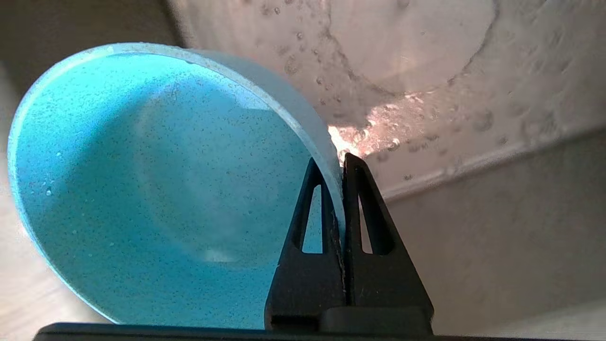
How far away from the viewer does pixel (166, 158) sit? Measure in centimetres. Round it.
~18 cm.

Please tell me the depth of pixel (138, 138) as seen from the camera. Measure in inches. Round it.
~7 in.

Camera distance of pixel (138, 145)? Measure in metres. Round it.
~0.18 m.

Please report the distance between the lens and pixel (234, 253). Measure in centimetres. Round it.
~19 cm.

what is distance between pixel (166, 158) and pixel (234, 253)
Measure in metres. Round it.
~0.07 m.

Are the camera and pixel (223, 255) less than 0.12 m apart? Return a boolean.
False

